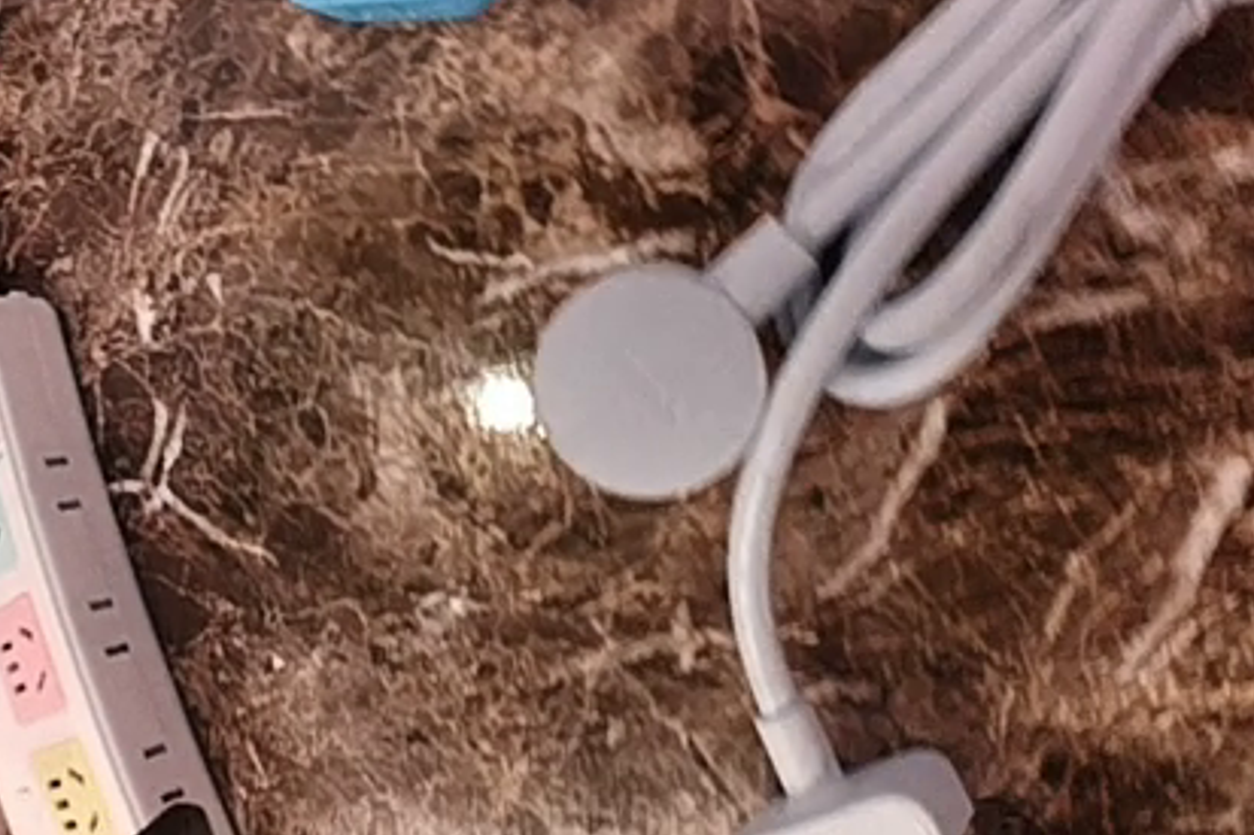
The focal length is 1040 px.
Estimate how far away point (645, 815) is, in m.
0.197
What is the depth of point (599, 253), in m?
0.202
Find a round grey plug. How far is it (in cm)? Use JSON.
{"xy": [648, 359], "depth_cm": 16.0}
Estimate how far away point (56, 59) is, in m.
0.293
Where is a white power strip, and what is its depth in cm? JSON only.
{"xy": [86, 745], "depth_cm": 24.0}
